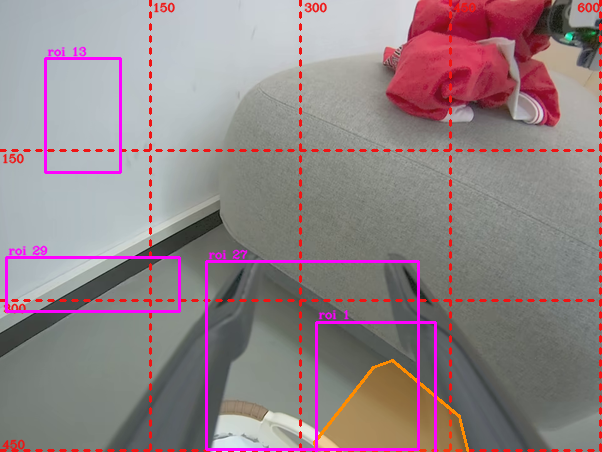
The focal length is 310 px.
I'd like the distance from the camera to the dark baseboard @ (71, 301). 44.7 cm
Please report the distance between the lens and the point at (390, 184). 30.9 cm
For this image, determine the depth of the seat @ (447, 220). 28.7 cm
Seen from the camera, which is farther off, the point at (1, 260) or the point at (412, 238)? the point at (1, 260)
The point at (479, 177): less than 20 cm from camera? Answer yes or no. no
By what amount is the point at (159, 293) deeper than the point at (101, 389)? 12.6 cm
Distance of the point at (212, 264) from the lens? 57.4 cm
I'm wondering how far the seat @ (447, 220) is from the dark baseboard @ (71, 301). 51.4 cm
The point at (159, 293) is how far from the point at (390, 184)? 41.2 cm
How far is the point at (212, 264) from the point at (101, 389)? 25.2 cm
